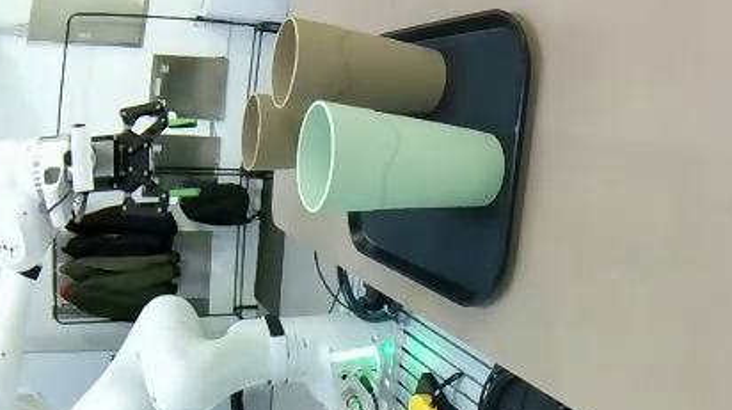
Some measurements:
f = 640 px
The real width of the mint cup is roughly 7 centimeters.
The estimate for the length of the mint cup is 17 centimeters.
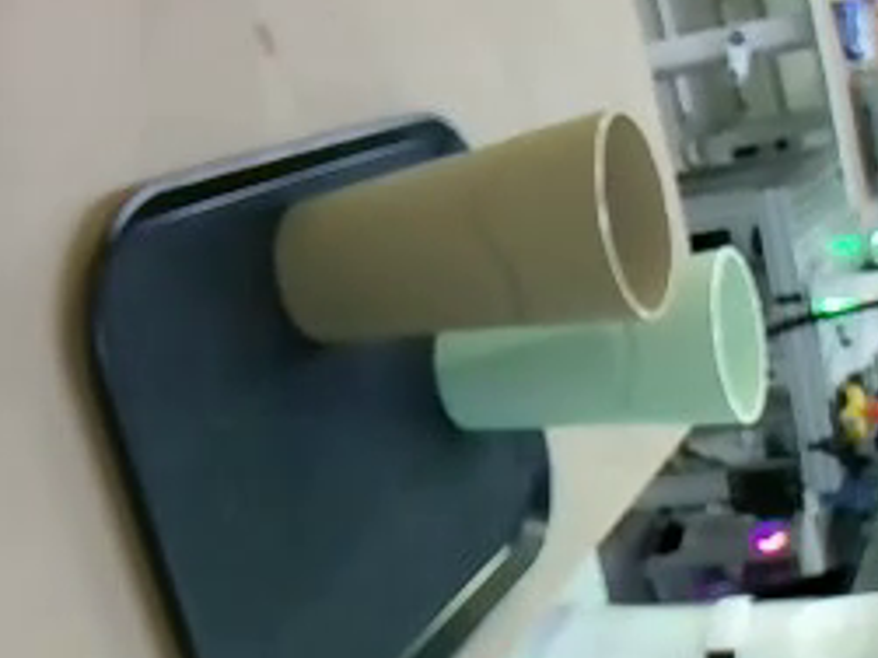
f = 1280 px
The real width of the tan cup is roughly 7 centimeters.
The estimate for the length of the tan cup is 17 centimeters.
